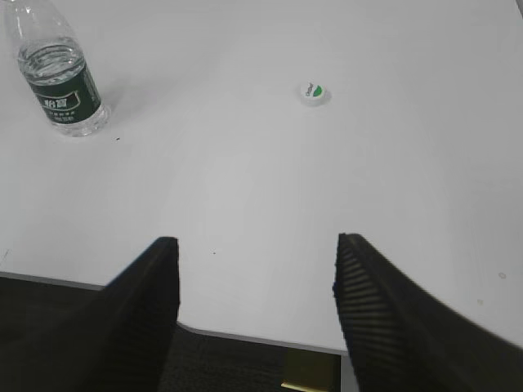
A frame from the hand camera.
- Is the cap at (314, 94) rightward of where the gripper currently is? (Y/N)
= Y.
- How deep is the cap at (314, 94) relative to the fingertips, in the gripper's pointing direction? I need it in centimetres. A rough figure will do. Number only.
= 39
